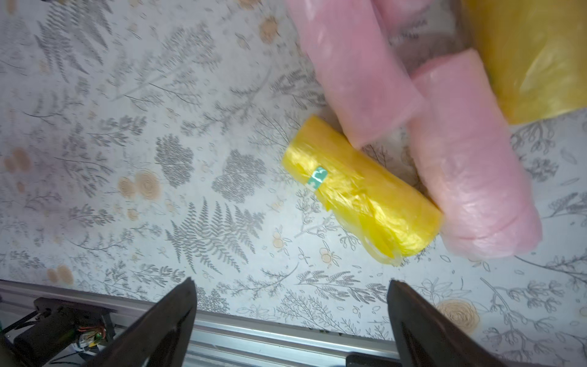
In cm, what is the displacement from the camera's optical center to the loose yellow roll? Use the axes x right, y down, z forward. (6.0, 1.3, 16.4)
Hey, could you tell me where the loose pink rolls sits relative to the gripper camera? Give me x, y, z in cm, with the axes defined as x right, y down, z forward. (12.8, 0.8, 14.5)
